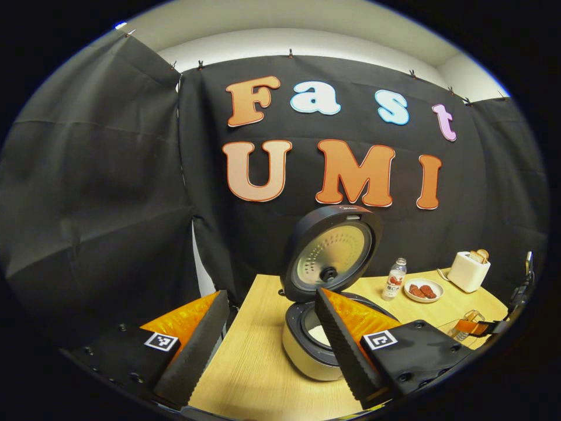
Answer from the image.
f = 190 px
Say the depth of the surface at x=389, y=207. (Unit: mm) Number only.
772
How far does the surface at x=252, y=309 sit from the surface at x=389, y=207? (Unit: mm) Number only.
761
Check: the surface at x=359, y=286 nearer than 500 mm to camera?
no
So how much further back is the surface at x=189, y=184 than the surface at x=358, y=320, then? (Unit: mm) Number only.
801
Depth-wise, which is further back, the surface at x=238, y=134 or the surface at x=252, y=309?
surface at x=238, y=134
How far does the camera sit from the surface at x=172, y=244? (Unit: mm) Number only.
749
